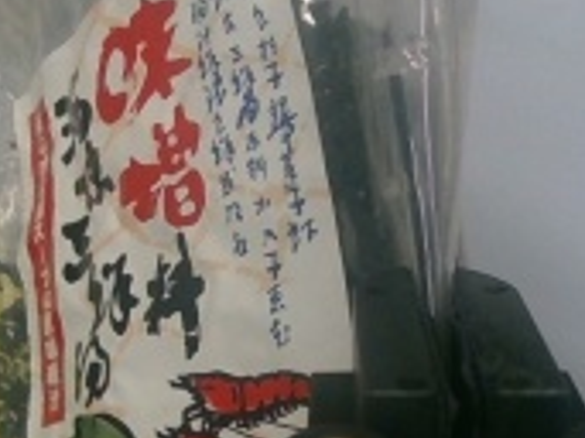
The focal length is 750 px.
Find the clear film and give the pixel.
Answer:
(415,135)

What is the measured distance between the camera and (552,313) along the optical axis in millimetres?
225

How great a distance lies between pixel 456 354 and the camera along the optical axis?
82 mm

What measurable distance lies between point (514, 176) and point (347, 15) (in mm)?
172

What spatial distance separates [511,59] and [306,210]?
8.43 inches

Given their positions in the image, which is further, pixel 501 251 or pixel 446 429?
pixel 501 251

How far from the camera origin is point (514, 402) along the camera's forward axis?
73mm

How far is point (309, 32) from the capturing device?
0.10 metres

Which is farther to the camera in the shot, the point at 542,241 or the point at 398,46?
the point at 542,241

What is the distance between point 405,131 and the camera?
3.59 inches

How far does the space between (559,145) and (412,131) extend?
187 millimetres

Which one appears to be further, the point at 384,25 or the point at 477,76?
the point at 477,76

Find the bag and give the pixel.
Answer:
(172,207)

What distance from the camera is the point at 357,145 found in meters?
0.09

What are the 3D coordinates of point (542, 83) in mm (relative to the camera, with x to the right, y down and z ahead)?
(94, -50, 274)

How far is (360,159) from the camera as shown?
9.3 cm

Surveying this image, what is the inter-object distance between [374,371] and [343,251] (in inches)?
0.75

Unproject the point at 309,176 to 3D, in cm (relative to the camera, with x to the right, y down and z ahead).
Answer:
(0.2, -0.5, 9.6)

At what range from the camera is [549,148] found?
25.8cm
